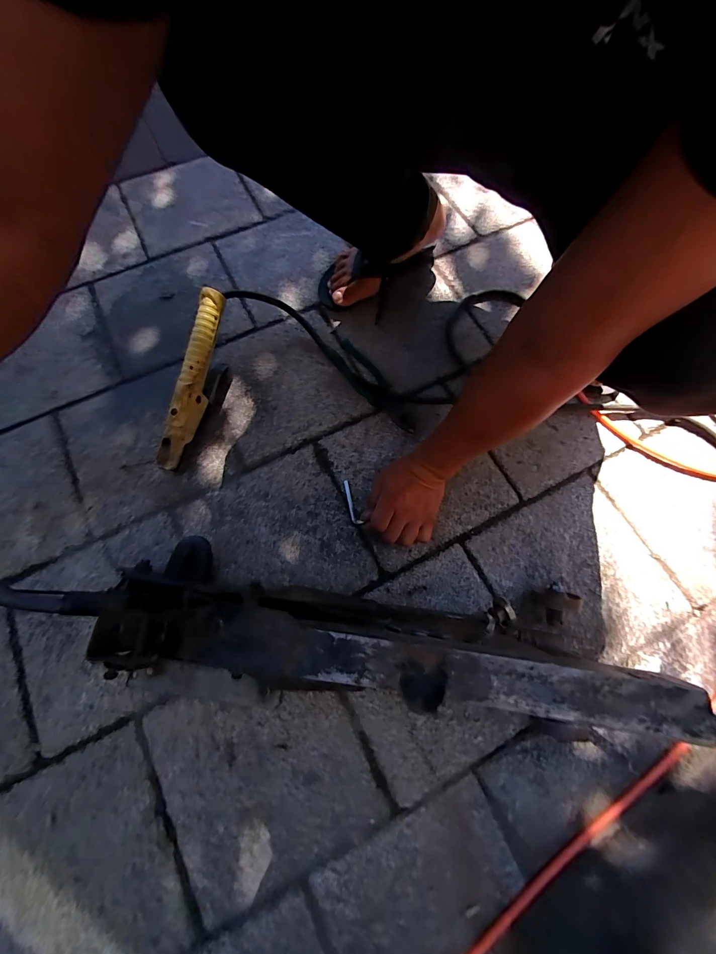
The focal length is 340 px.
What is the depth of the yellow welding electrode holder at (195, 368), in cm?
53.2
